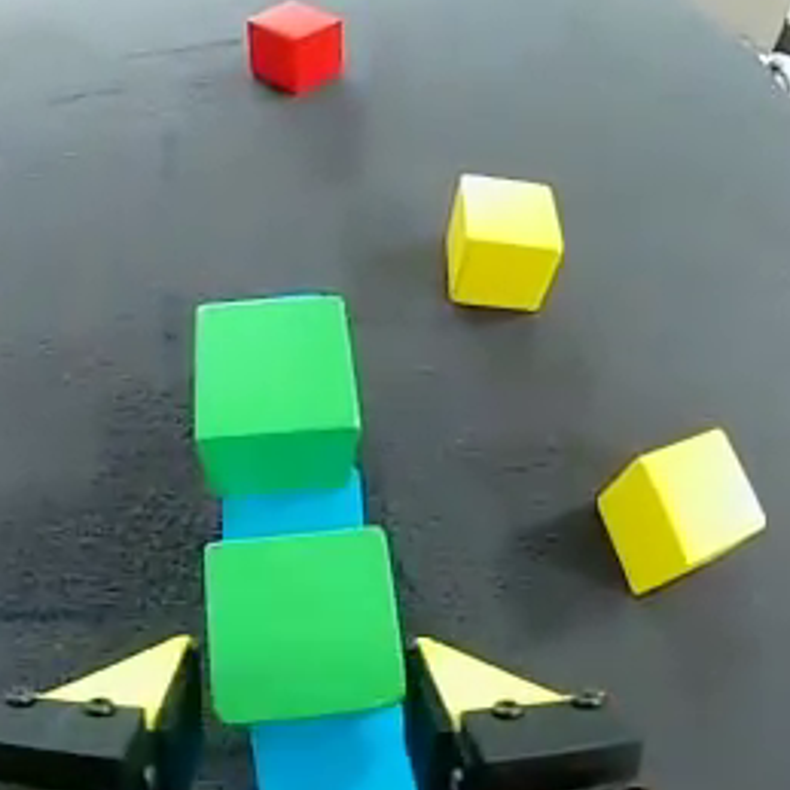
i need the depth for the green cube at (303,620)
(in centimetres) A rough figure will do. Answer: ~10 cm
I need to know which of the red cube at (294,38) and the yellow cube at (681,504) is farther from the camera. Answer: The red cube
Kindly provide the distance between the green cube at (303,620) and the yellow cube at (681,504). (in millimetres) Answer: ~101 mm
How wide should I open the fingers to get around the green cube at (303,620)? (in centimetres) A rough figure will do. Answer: ~3 cm
